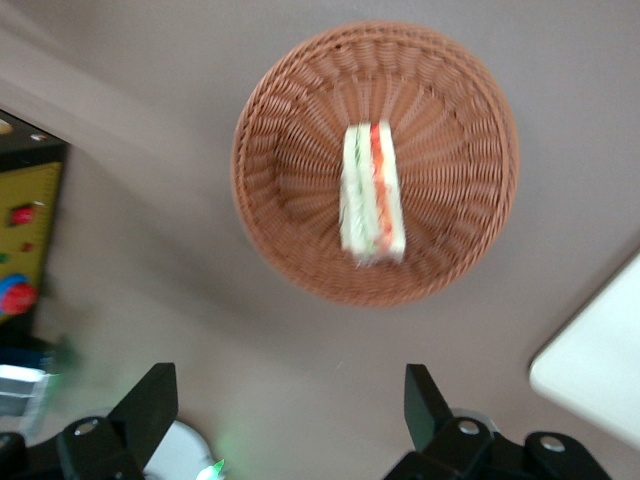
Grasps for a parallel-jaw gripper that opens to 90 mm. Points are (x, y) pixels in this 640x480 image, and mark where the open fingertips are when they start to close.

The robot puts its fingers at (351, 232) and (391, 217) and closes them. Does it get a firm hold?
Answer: No

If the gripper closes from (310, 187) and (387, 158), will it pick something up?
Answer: No

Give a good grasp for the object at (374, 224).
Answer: [[330, 239], [412, 211]]

